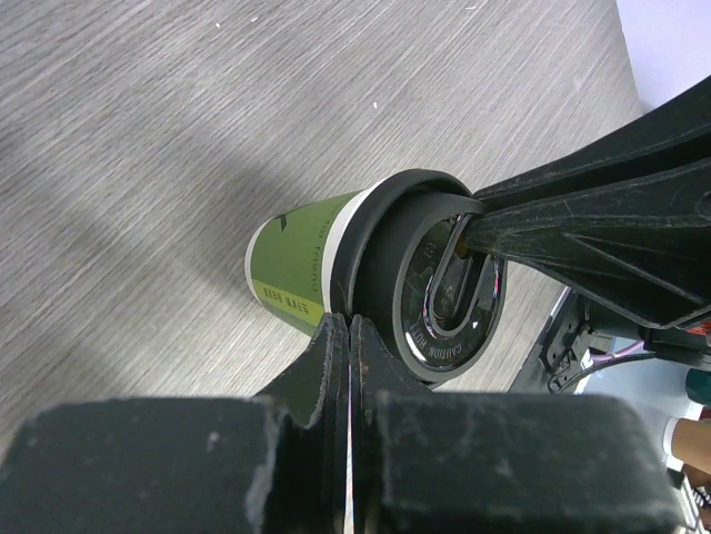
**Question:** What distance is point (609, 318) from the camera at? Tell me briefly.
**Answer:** Somewhere near 45.4 centimetres.

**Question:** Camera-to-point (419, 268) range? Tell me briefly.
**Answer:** The depth is 15.1 centimetres.

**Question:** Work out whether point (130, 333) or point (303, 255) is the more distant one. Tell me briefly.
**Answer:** I think point (130, 333).

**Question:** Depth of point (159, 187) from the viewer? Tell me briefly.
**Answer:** Depth: 21.2 centimetres.

